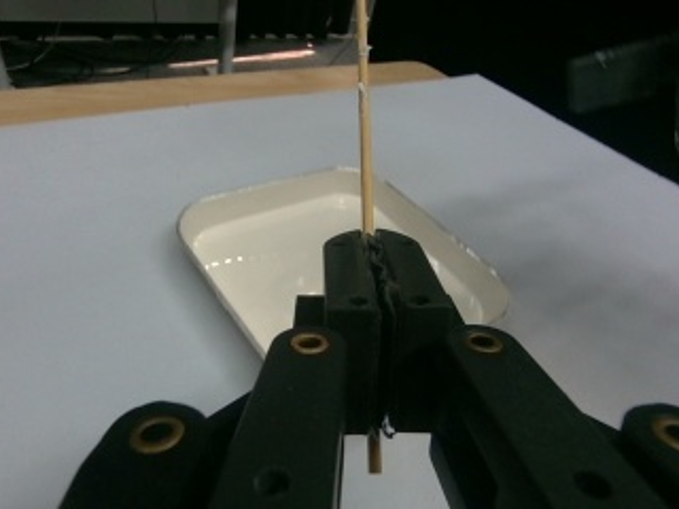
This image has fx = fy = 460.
Range to pixel column 622, row 274? Use a full sentence.
Answer: Seen from the camera, pixel column 622, row 274 lies at a depth of 33.5 cm.
Range to pixel column 28, row 62? Use a full sentence.
Answer: Seen from the camera, pixel column 28, row 62 lies at a depth of 159.0 cm.
Range to pixel column 236, row 285? Use a full sentence.
Answer: Seen from the camera, pixel column 236, row 285 lies at a depth of 24.6 cm.
Range to pixel column 540, row 425? Use a full sentence.
Answer: Seen from the camera, pixel column 540, row 425 lies at a depth of 5.4 cm.
